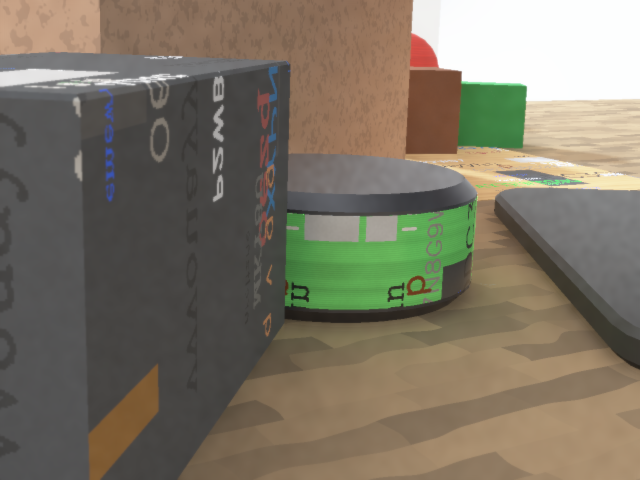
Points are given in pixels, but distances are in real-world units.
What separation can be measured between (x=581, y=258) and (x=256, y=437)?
14.6 centimetres

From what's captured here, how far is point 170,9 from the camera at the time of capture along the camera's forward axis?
29.3 cm

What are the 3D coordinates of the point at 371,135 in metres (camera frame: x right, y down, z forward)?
(0.027, -0.054, 0.487)

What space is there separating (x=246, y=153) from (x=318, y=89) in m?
0.225

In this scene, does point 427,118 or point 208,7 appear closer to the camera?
point 208,7

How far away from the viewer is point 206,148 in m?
0.165

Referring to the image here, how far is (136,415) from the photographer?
13.9 centimetres

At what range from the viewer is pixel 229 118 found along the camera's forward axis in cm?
17.9

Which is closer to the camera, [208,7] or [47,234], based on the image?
[47,234]

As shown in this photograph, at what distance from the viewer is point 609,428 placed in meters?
0.190

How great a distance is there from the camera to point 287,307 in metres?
0.248

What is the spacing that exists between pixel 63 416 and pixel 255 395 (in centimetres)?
8.3

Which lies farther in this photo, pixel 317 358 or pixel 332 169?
pixel 332 169

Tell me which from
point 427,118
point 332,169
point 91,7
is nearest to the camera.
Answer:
point 91,7

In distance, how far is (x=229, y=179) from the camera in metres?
0.182

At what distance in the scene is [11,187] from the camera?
0.116m

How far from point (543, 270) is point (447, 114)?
296 mm

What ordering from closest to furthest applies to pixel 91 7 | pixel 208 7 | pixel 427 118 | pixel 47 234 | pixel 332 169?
pixel 47 234 → pixel 91 7 → pixel 332 169 → pixel 208 7 → pixel 427 118

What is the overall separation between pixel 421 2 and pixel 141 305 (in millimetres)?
5517

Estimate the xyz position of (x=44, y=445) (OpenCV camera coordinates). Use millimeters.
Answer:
(-36, 27, 123)

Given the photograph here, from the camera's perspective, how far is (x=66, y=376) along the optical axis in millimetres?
120

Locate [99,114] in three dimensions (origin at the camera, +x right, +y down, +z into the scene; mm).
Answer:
(-28, -16, 118)
